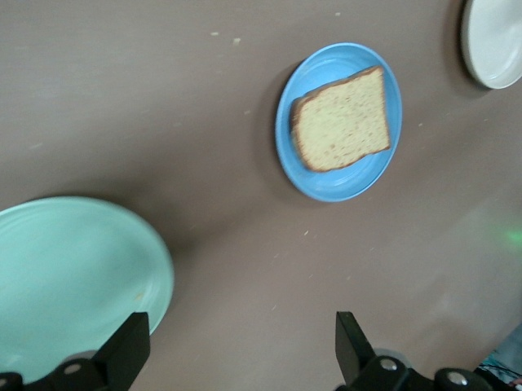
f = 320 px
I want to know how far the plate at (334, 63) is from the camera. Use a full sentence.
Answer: The plate at (334, 63) appears at a camera distance of 15.8 inches.
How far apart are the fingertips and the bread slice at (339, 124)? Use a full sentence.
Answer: The distance separating the bread slice at (339, 124) from the fingertips is 12.3 inches.
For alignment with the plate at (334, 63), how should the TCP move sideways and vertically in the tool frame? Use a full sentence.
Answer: The end effector points straight at the plate at (334, 63) after shifting 4.0 inches to the right and 8.4 inches up.
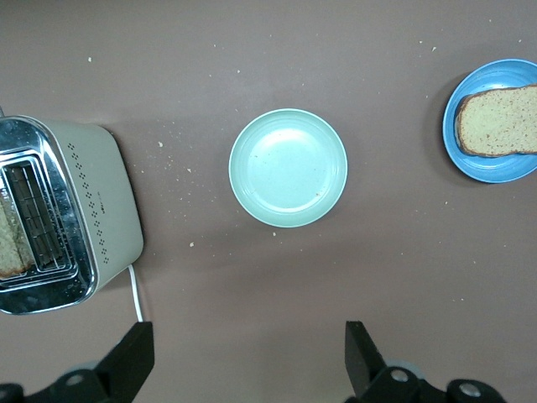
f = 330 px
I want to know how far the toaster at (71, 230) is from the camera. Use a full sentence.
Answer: The toaster at (71, 230) appears at a camera distance of 15.8 inches.
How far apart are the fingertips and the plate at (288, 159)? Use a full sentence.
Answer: The distance separating the plate at (288, 159) from the fingertips is 16.6 inches.
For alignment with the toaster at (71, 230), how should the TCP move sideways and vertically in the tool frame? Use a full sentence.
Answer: The end effector points straight at the toaster at (71, 230) after shifting 9.4 inches to the left and 0.4 inches up.
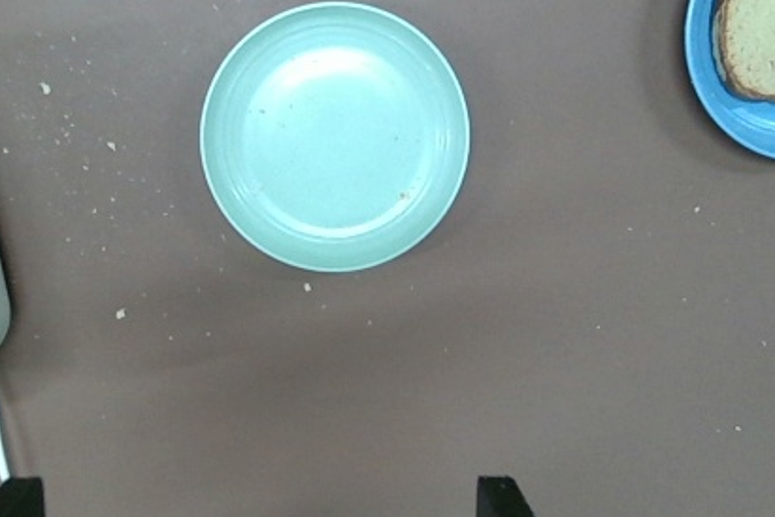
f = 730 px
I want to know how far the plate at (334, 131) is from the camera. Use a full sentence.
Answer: The plate at (334, 131) appears at a camera distance of 21.9 inches.
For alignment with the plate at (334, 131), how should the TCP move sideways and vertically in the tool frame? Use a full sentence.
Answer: The end effector points straight at the plate at (334, 131) after shifting 1.1 inches to the right and 3.6 inches up.
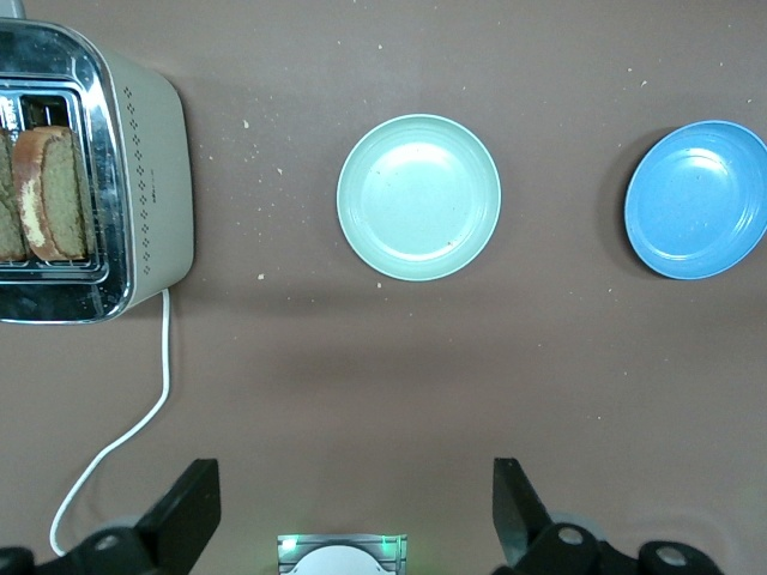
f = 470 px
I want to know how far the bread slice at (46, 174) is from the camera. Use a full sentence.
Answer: The bread slice at (46, 174) appears at a camera distance of 13.5 inches.
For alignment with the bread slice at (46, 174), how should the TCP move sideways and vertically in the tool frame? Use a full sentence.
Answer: The end effector points straight at the bread slice at (46, 174) after shifting 9.7 inches to the left and 5.3 inches up.
